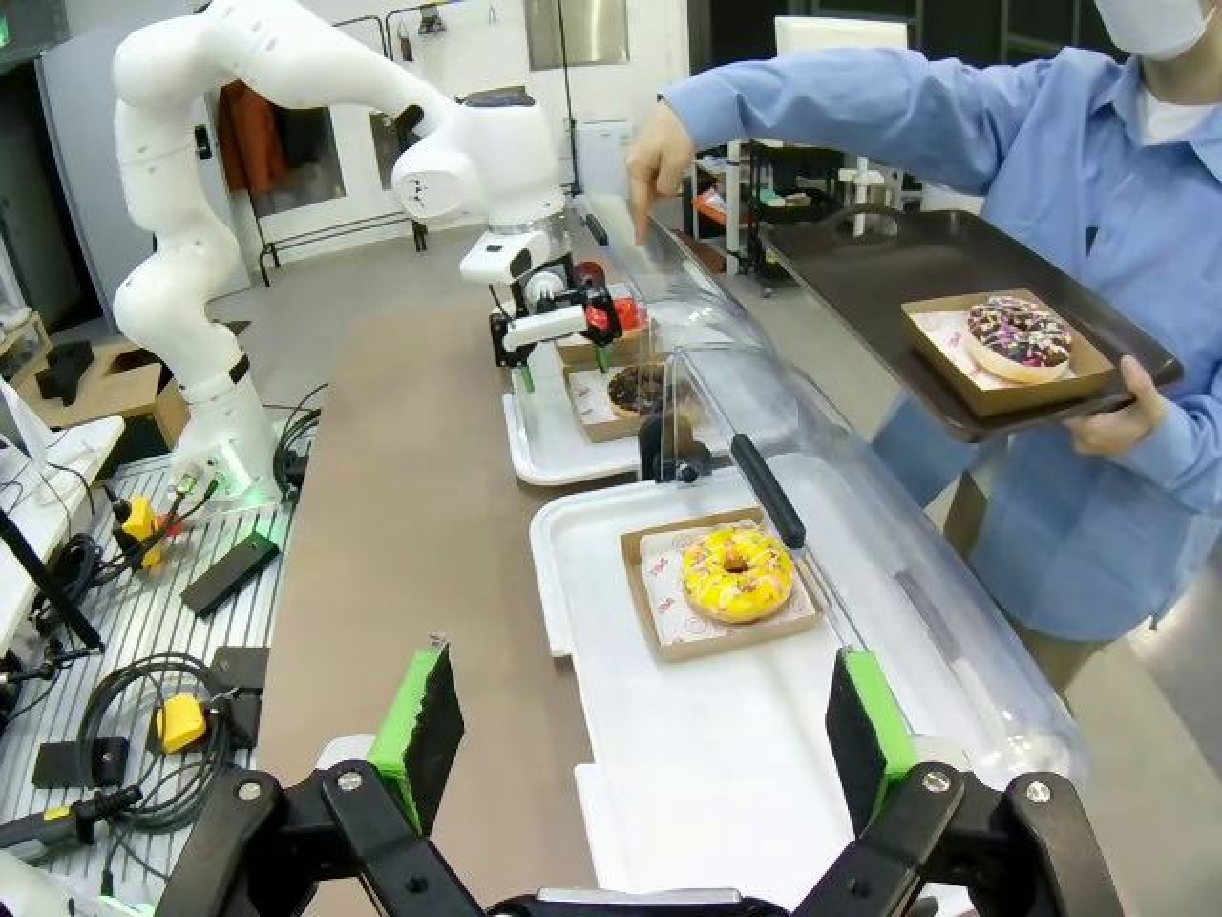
**I'm about to grab the yellow donut. How wide is it? (in mm)**
~89 mm

**From the camera, how far is the yellow donut? (in mm)**
~564 mm

**What depth would a depth sensor at the camera report for the cardboard box at (707,639)? (in mm)**
~523 mm

